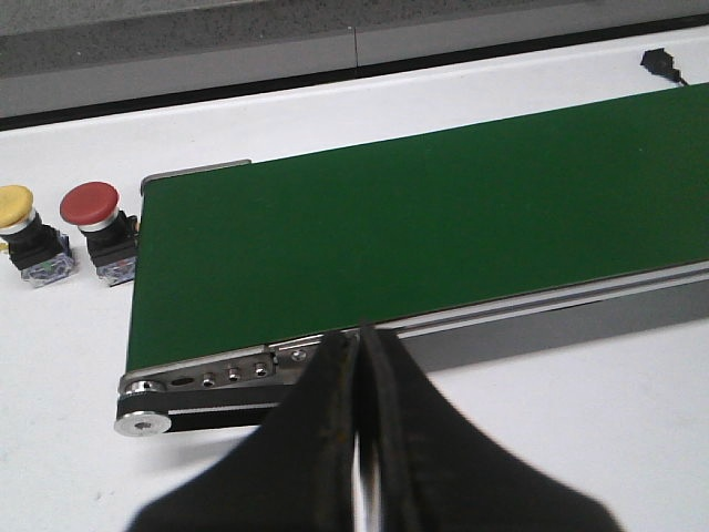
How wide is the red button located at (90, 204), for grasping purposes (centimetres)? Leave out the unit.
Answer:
3.8
